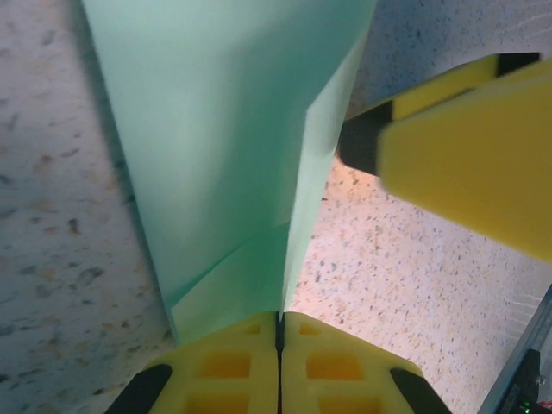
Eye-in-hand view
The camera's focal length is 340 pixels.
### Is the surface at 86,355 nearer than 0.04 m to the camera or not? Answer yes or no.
no

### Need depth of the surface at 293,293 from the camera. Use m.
around 0.121 m

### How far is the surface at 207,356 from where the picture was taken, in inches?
around 2.7 in

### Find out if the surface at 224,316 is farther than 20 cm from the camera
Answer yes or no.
no

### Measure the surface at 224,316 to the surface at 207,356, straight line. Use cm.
around 2.9 cm

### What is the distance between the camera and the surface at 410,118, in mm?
around 68 mm

